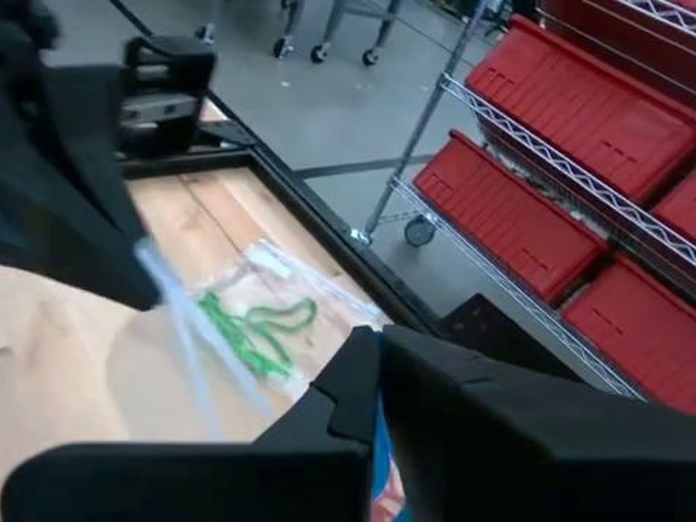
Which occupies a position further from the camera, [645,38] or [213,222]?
[645,38]

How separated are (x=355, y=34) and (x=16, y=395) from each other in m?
4.07

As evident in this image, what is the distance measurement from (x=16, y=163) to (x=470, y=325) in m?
0.73

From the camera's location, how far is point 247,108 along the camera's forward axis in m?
2.44

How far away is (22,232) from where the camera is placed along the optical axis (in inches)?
5.35

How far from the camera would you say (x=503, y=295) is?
55.18 inches

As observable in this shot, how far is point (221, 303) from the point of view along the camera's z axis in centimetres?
42.2

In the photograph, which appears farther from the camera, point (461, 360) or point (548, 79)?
point (548, 79)

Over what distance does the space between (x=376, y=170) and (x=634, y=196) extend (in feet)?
4.89

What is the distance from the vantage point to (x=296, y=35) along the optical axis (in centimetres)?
345.4

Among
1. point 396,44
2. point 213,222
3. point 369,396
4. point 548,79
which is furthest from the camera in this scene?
point 396,44

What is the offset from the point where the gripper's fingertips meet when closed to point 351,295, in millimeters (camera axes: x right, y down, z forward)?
(-3, 17, 389)

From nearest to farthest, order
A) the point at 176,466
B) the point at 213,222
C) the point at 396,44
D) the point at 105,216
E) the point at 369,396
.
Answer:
1. the point at 176,466
2. the point at 369,396
3. the point at 105,216
4. the point at 213,222
5. the point at 396,44

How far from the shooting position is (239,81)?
8.708ft

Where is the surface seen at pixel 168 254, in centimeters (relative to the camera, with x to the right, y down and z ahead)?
(-17.3, -0.6, 44.6)

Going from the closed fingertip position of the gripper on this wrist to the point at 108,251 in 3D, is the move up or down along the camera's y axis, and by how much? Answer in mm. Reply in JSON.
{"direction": "up", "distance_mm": 22}

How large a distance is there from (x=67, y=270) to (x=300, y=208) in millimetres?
433

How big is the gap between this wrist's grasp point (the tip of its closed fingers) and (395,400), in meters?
0.02

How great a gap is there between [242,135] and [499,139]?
0.92m

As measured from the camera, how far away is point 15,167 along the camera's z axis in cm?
12.7

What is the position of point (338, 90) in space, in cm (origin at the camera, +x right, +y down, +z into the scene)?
(-6.7, -112.9, 311.6)

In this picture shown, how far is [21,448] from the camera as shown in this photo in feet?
0.92

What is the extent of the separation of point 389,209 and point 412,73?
103.32 inches

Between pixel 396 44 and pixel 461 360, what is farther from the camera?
pixel 396 44

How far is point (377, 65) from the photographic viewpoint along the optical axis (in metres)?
3.80

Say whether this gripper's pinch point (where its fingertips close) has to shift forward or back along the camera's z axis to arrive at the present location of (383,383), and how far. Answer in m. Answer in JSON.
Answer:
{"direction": "back", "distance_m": 0.019}

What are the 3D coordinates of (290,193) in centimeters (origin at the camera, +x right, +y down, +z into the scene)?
(-7.1, -8.3, 57.5)
